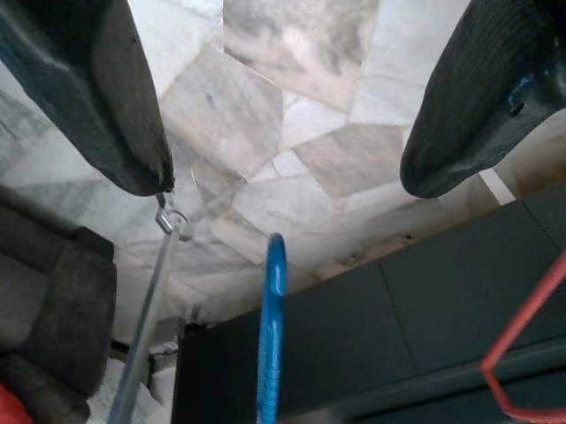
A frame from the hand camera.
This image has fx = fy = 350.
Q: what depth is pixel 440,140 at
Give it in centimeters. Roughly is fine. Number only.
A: 8
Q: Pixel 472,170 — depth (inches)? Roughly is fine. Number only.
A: 3
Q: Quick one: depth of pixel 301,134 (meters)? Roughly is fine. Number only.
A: 0.88
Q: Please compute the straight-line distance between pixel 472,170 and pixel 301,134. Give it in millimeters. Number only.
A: 825
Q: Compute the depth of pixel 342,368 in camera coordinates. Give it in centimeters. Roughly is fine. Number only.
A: 84
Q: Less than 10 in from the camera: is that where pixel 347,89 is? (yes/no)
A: No
